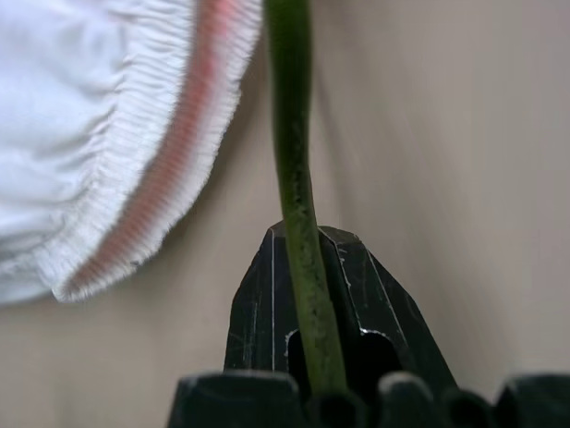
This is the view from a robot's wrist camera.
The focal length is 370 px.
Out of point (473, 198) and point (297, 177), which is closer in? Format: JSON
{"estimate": "point (297, 177)"}
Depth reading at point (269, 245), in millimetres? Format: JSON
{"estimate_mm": 73}
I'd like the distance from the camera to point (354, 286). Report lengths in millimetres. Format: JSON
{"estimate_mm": 66}
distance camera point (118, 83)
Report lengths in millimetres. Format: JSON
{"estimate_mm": 133}
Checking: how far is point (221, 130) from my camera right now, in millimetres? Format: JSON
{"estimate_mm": 141}
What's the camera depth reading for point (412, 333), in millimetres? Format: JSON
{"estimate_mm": 61}
